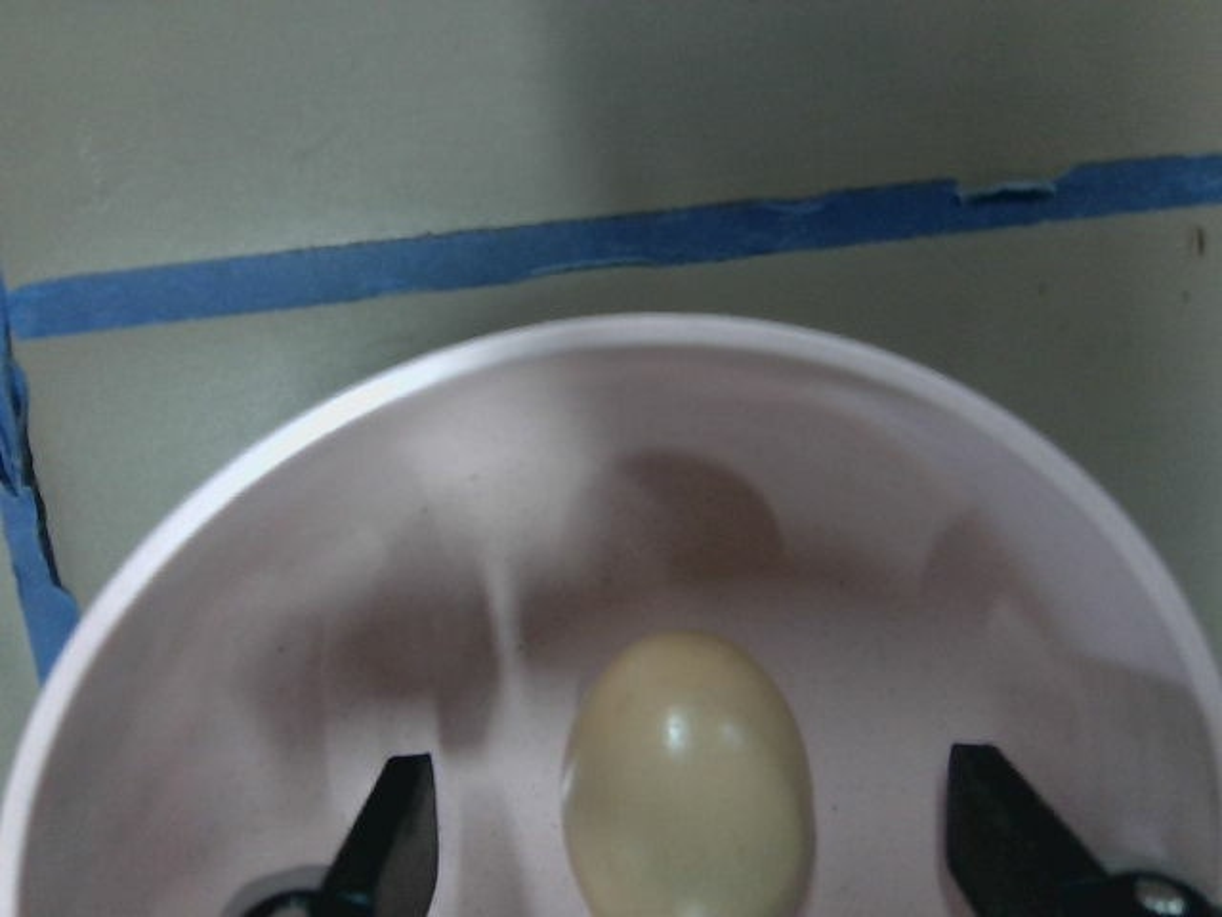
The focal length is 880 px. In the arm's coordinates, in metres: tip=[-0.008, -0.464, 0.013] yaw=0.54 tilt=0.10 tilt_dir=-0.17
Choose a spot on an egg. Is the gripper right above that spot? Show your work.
Egg: at (688, 772)
Going straight down, the gripper lands at: (684, 778)
Error right in the image ≈ -0.002 m
Error up in the image ≈ 0.009 m
Image right, in the arm's axes = (cos(yaw), sin(yaw)) = (cos(0.54), sin(0.54)) = (0.858, 0.514)
Image up, in the arm's axes = (-sin(yaw), cos(yaw)) = (-0.514, 0.858)
Move = error right × image right + error up × image up = -0.002 × (0.858, 0.514) + 0.009 × (-0.514, 0.858) = (-0.006, 0.007) m
Goal = tip + move = (-0.008, -0.464) + (-0.006, 0.007) = (-0.014, -0.457) m
Distance to move = √((-0.006)² + 0.007²) = 0.009 m
Lined up (within 0.02 m)? 0.009 < 0.02, so yes
